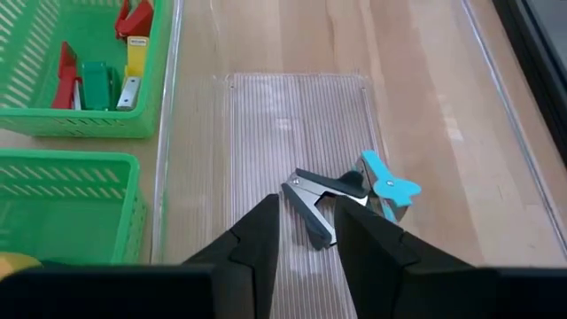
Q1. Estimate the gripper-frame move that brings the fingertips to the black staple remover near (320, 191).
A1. 15 mm to the right; 35 mm down; 82 mm forward.

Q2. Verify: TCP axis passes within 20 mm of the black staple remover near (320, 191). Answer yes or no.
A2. No.

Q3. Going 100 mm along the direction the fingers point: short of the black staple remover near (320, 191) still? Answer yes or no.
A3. No.

